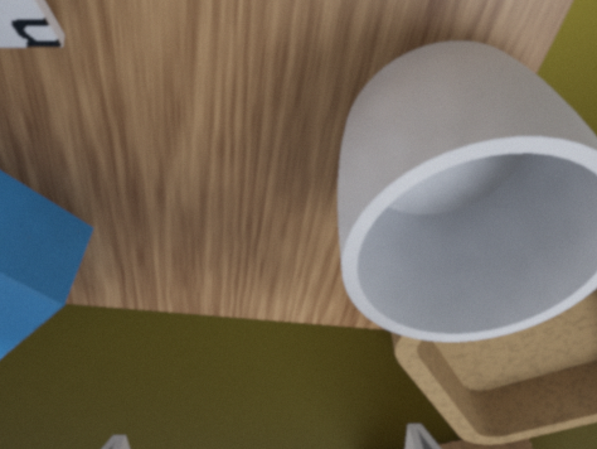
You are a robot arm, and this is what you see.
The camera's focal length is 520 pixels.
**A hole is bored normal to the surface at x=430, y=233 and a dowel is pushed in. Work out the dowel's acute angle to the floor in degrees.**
7

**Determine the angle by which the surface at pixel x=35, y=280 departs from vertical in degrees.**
0

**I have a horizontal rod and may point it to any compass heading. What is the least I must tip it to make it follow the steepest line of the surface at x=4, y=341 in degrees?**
1

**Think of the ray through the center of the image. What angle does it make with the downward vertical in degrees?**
42

